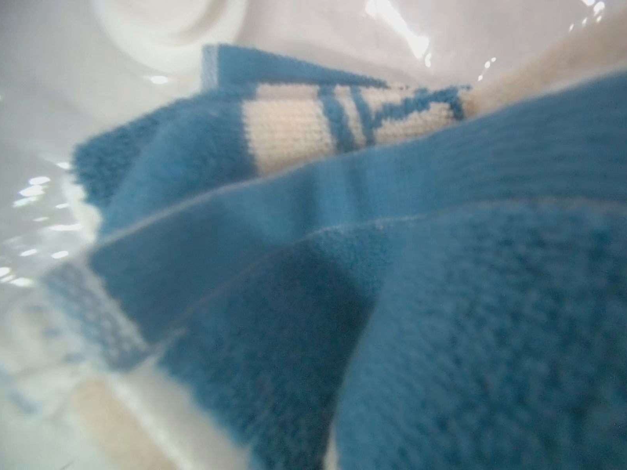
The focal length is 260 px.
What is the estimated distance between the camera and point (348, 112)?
0.071m

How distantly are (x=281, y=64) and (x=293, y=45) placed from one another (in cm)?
1.5

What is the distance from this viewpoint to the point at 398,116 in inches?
2.85

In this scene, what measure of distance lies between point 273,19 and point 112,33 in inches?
2.16

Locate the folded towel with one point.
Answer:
[403,244]

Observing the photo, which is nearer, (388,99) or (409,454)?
(409,454)

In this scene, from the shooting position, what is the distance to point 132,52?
9.4 cm

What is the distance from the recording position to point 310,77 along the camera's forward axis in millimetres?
82

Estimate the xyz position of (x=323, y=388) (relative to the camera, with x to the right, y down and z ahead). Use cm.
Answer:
(0.3, 3.6, 6.5)

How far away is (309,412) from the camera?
0.062m

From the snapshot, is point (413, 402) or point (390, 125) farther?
point (390, 125)

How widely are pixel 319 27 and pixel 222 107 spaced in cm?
5.1

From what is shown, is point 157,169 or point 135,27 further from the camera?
point 135,27

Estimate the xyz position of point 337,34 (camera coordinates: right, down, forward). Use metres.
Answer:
(0.008, -0.064, 0.089)

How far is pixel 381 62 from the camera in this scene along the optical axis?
0.091 metres

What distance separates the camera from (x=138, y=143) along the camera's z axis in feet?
0.210

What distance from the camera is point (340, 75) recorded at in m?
0.083

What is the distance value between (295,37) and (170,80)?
4.5cm
